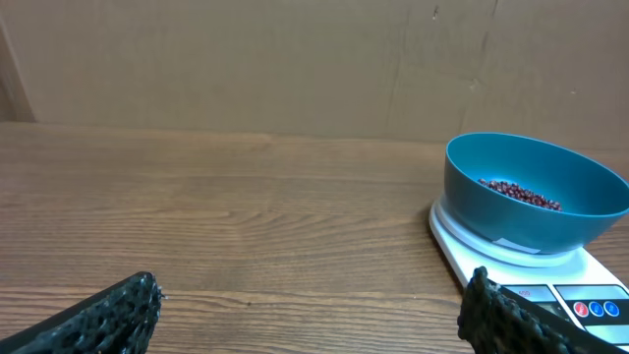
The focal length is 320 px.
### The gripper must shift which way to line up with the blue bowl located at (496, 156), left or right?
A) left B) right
B

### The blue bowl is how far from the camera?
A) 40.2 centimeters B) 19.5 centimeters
A

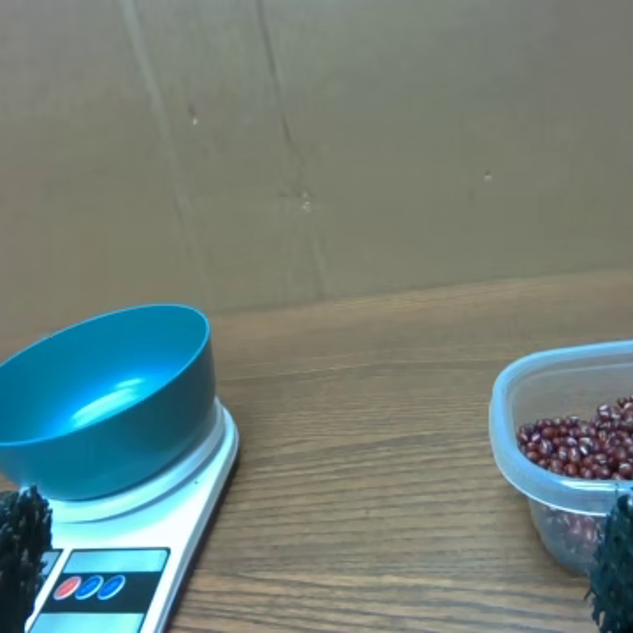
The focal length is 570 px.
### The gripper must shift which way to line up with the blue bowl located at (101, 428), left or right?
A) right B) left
B

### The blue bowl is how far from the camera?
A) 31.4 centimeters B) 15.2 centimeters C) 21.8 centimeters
A

